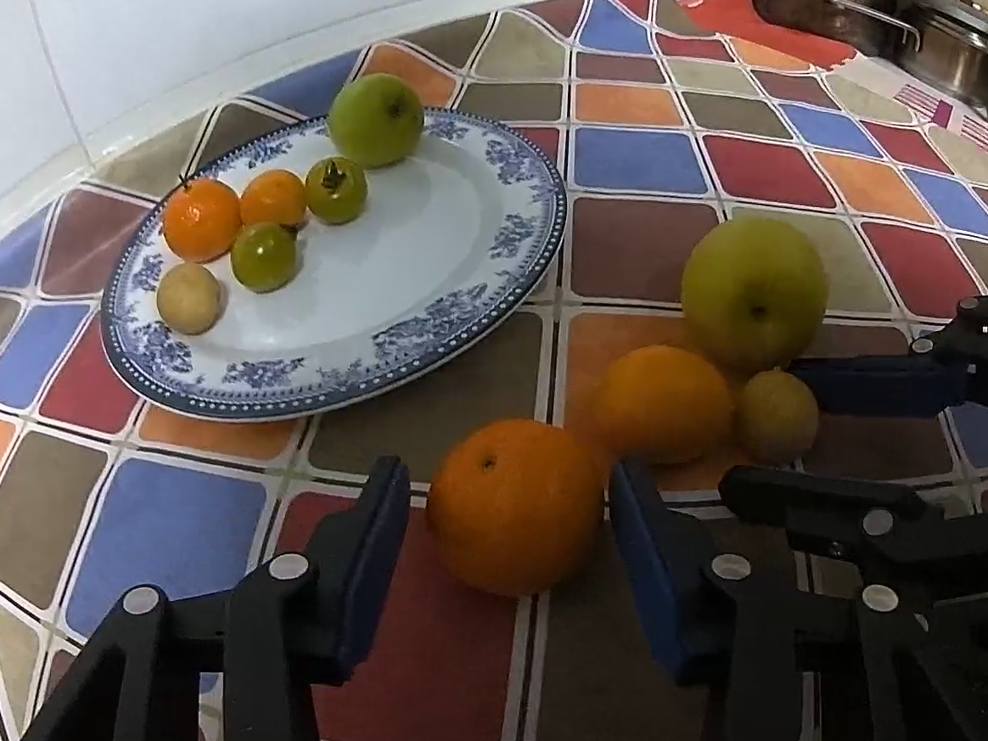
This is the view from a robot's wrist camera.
In the real world, how wide is the orange at (516,496) in centimetres?
around 3.8 centimeters
Distance, the green apple at (752,293) to the blue-patterned plate at (460,227) in centimetres?
around 12.5 centimeters
